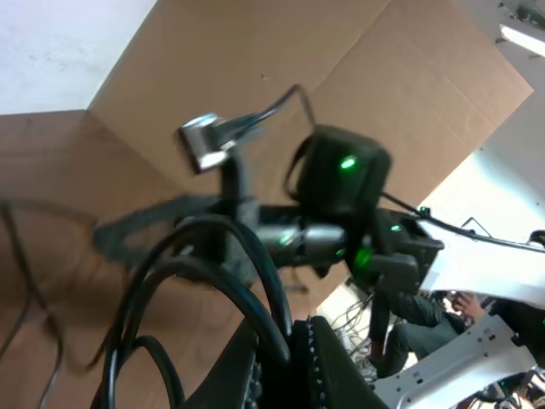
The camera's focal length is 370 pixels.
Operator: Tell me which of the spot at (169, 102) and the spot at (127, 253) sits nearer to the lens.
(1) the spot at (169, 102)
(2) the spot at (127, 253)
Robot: 2
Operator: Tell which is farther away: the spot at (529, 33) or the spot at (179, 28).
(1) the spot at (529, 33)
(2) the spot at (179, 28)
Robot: 1
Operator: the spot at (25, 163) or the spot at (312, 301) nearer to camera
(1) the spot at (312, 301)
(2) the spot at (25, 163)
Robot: 2
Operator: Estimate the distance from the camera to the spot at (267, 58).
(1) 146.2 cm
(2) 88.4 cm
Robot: 2
